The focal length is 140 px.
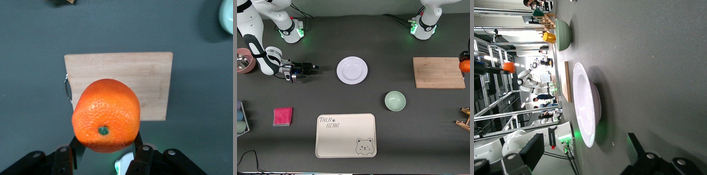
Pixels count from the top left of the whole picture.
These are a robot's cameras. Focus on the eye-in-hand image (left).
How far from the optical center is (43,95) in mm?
502

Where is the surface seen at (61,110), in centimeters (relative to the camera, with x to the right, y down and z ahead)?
(-20.6, 7.9, 52.2)

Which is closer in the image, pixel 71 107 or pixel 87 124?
pixel 87 124

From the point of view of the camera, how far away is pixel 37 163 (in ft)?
0.33

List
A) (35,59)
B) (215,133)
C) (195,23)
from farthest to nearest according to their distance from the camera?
1. (215,133)
2. (35,59)
3. (195,23)

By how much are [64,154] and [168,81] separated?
0.40 m

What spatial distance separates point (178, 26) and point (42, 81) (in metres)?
0.47

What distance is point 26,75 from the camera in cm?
47.6

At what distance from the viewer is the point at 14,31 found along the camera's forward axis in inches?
16.67

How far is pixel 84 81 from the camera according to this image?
0.46 meters

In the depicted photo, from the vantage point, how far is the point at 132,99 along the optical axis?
0.13m

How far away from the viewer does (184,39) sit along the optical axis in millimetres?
412

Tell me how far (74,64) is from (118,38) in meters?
0.16

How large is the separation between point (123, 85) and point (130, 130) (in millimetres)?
47

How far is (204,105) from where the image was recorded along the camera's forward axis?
0.49 m

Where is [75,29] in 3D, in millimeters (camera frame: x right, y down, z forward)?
(-123, -175, 415)

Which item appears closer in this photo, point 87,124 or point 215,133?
point 87,124
